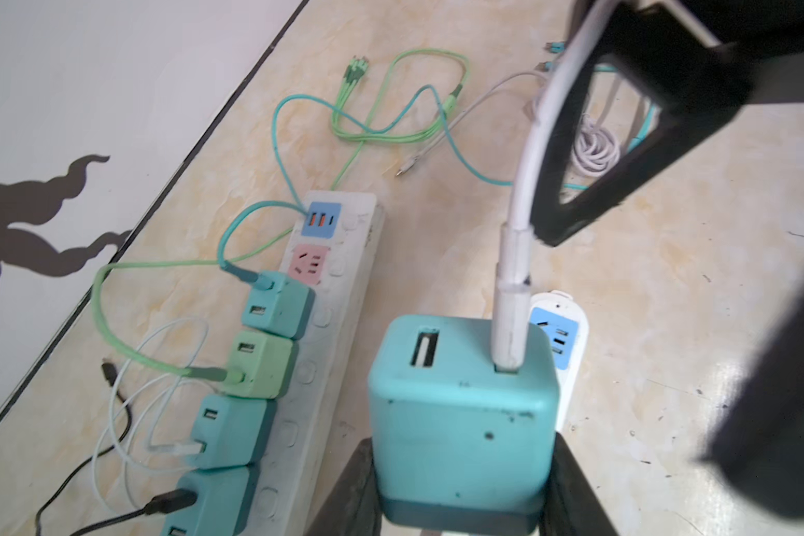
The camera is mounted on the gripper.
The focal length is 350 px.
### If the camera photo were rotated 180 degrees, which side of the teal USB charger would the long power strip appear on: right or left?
right

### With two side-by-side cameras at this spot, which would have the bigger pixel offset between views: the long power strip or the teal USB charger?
the teal USB charger

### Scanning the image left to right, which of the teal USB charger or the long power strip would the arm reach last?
the teal USB charger

